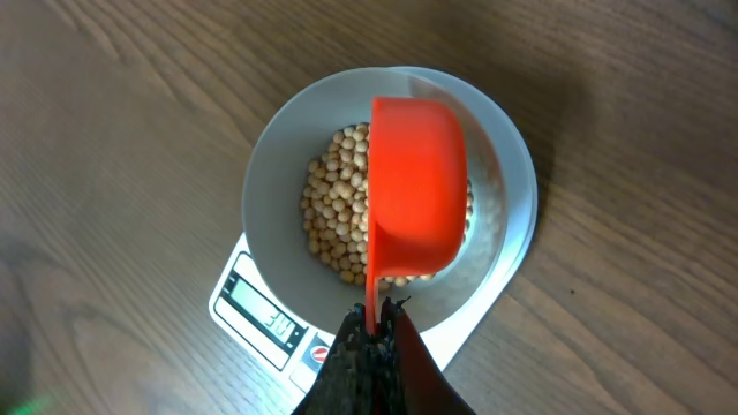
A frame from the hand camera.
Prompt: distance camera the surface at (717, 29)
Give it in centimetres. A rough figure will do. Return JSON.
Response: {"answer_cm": 19}

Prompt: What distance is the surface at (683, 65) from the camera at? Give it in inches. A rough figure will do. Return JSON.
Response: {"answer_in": 8}

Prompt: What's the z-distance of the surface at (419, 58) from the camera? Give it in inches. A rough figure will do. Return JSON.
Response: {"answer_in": 9}

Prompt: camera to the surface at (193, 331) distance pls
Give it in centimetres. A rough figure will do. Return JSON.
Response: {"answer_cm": 29}

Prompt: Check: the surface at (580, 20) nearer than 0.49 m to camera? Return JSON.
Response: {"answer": true}

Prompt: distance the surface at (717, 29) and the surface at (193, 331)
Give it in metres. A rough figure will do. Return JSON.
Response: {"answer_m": 0.38}

